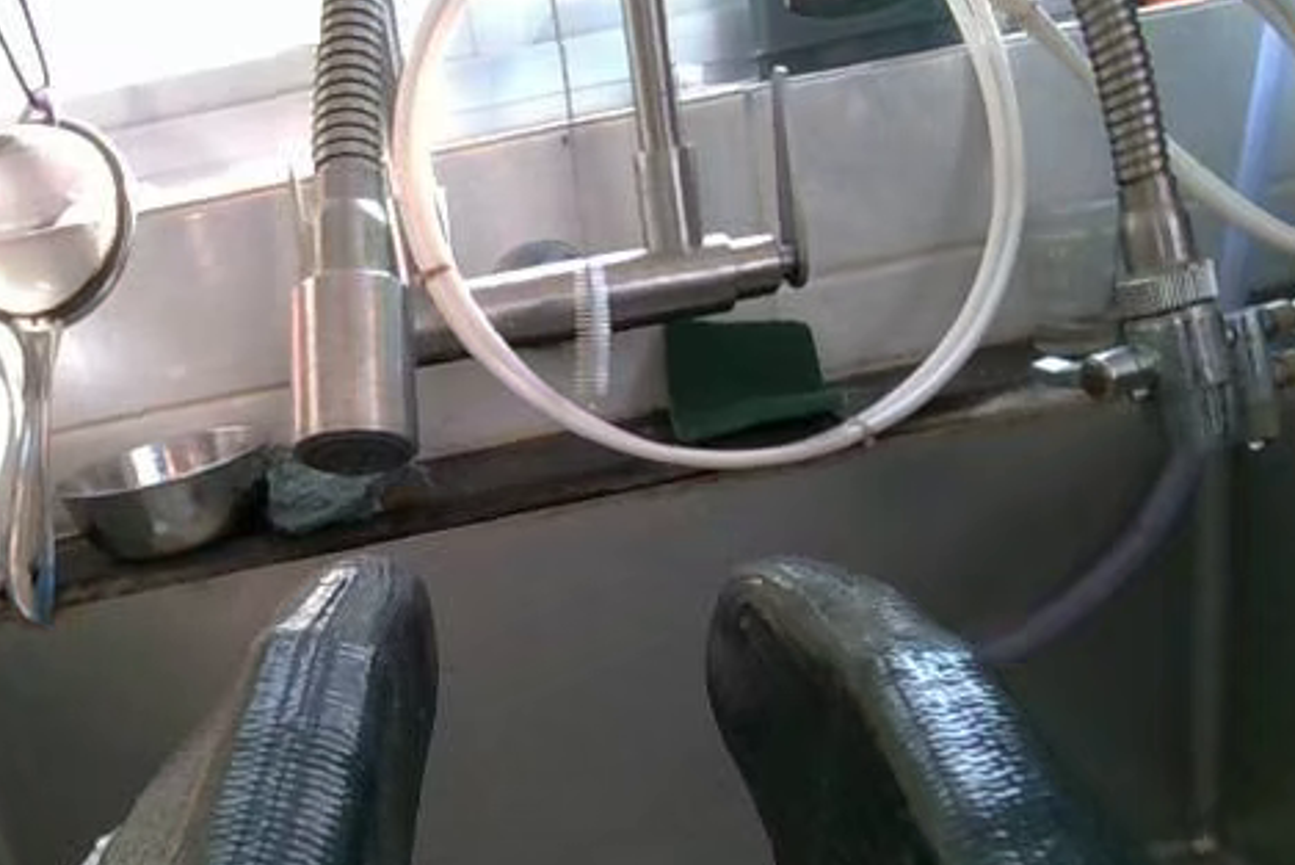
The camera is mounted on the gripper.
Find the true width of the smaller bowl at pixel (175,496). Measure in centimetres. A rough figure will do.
Roughly 7cm.
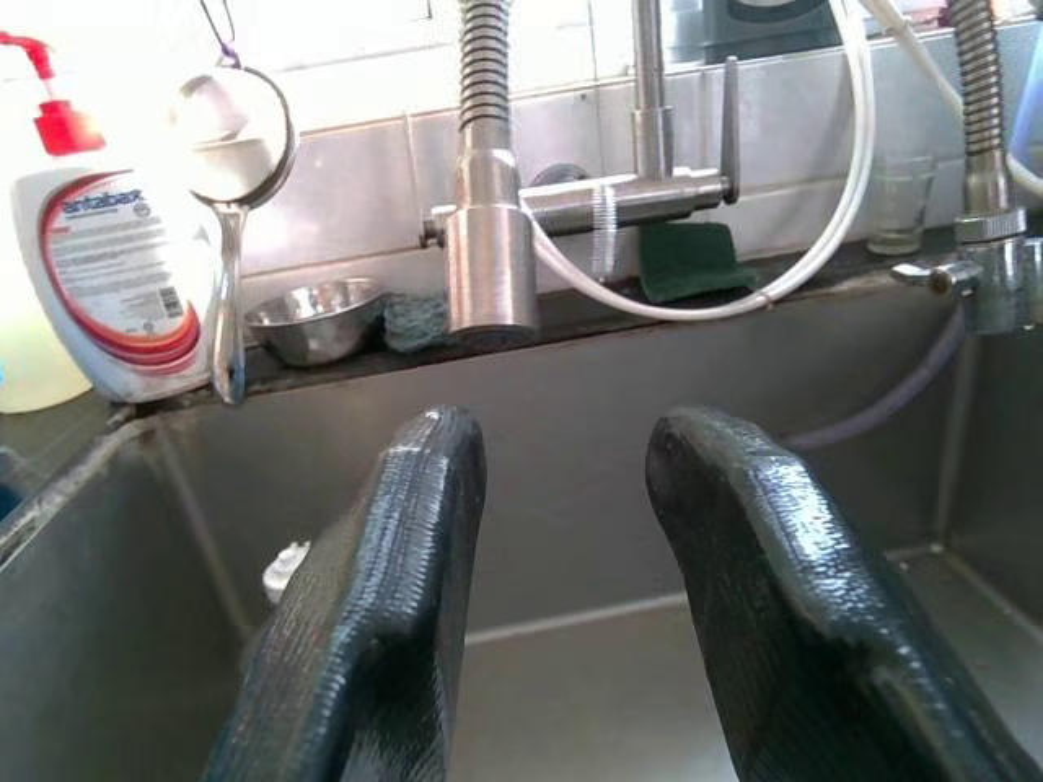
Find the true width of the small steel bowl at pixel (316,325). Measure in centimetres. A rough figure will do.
Roughly 8cm.
